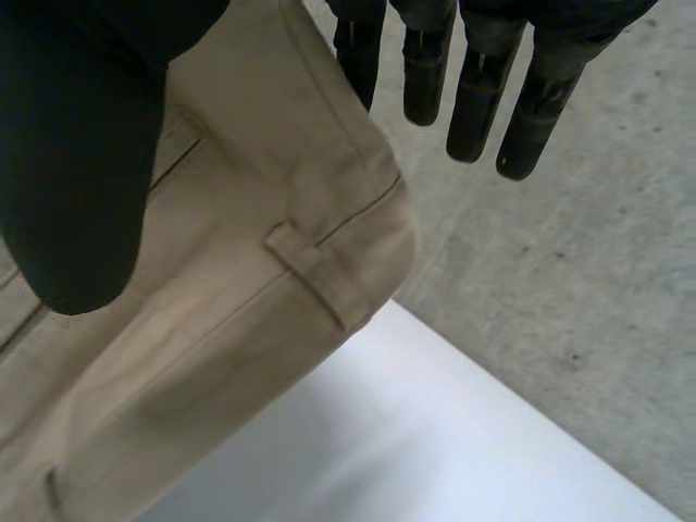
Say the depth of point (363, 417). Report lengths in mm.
Somewhere near 309 mm.
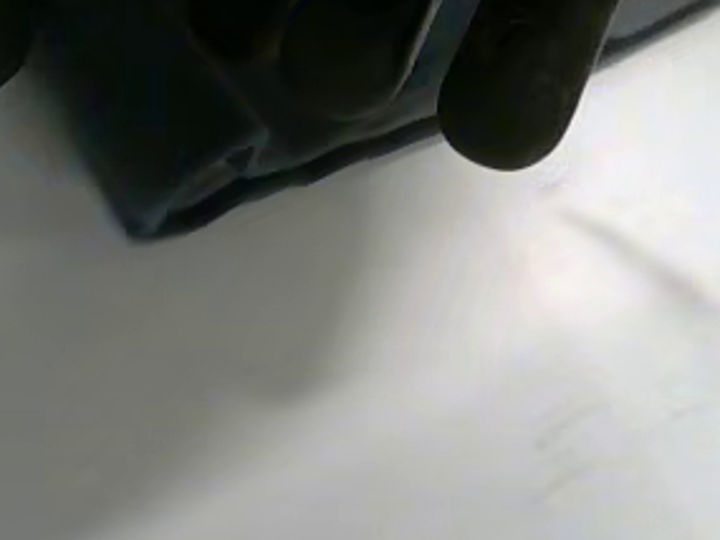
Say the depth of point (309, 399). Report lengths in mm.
Somewhere near 152 mm.
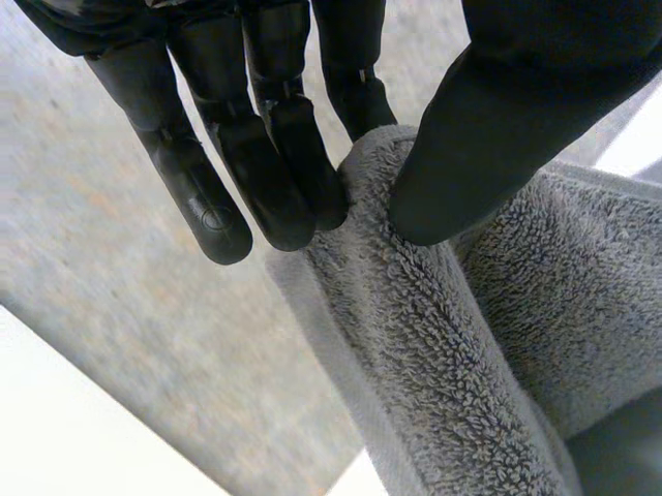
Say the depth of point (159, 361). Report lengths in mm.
Somewhere near 648 mm.
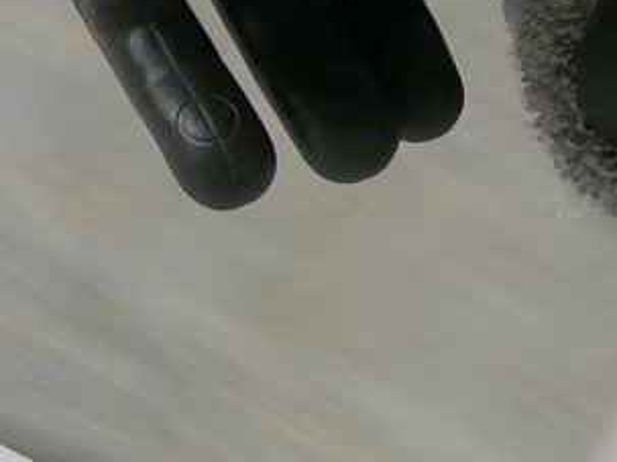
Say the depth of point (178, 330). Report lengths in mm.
Somewhere near 566 mm.
